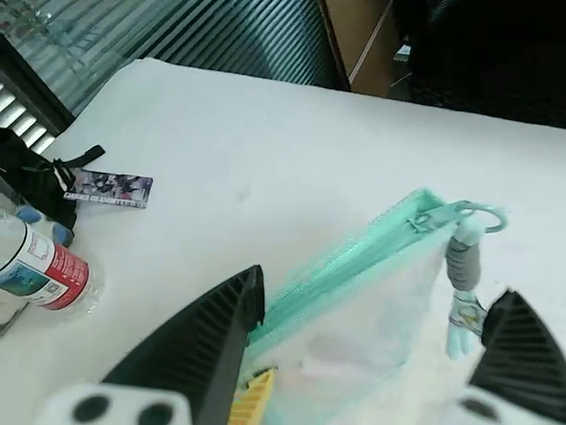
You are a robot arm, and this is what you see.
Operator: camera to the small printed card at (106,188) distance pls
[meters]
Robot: approx. 0.544 m
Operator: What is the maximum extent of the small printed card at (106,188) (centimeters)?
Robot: approx. 10.8 cm
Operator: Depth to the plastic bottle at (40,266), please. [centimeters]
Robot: approx. 38.4 cm
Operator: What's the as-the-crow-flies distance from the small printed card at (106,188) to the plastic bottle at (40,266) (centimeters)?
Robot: approx. 18.1 cm
